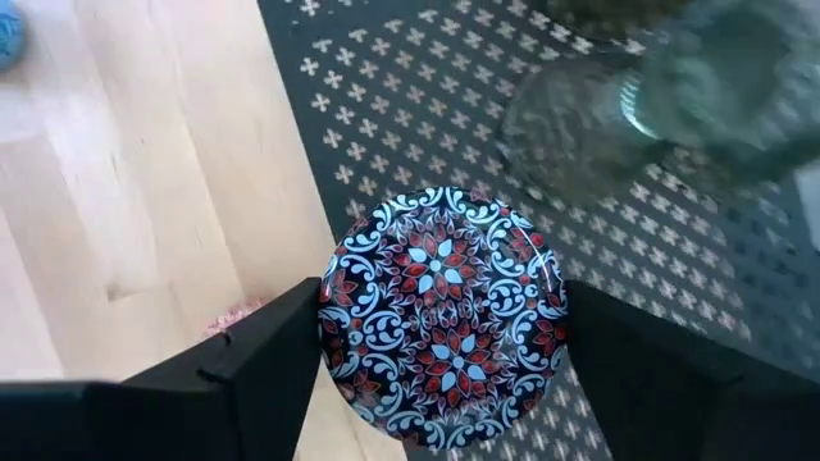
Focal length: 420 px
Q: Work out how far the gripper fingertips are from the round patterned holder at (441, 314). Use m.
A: 0.013
